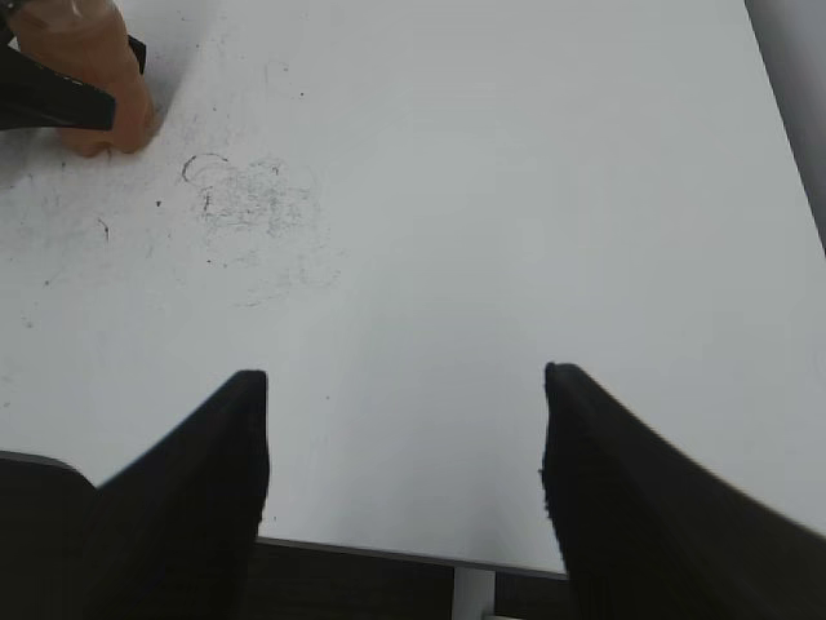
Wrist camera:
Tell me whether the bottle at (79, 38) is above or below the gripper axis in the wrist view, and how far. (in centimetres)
That's 5.3 centimetres up, gripper frame.

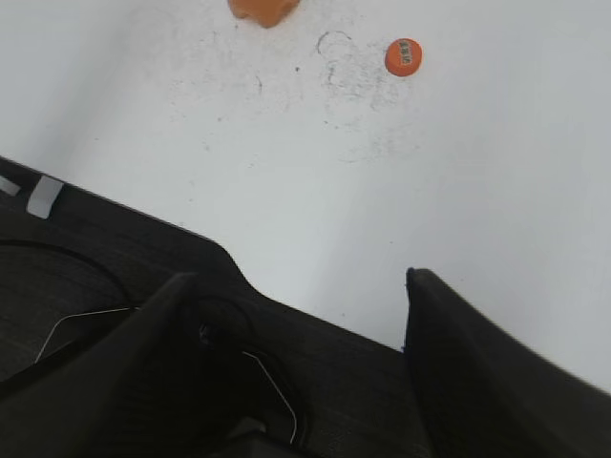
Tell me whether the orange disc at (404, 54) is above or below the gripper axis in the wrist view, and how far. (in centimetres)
That's 3.2 centimetres up, gripper frame.

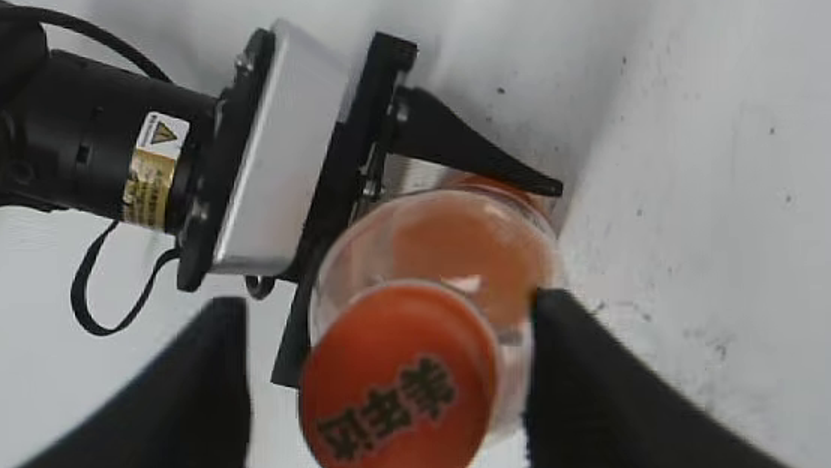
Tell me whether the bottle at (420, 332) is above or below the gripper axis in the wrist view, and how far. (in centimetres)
That's 0.6 centimetres up, gripper frame.

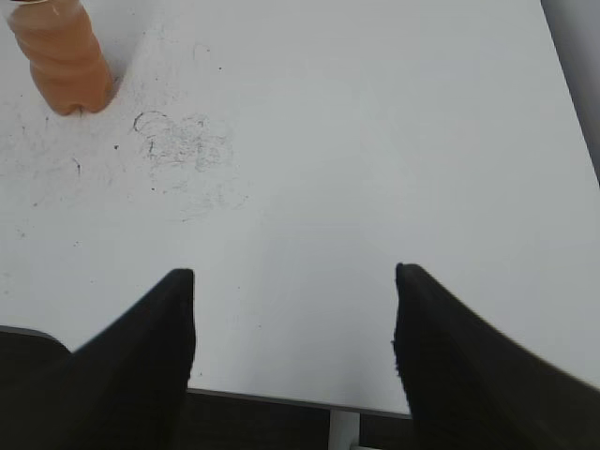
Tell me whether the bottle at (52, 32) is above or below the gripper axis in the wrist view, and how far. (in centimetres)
That's 5.0 centimetres up, gripper frame.

